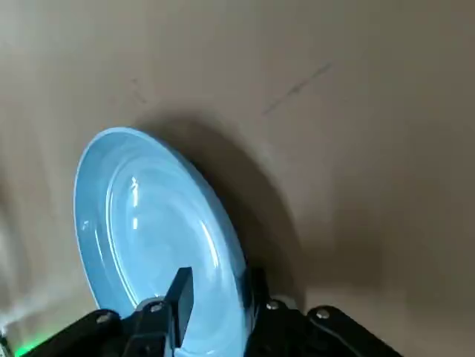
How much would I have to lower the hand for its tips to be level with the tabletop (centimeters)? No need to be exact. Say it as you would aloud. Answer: two centimetres
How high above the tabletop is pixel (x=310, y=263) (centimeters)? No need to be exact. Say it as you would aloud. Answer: zero centimetres
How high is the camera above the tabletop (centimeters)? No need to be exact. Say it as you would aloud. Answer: twelve centimetres
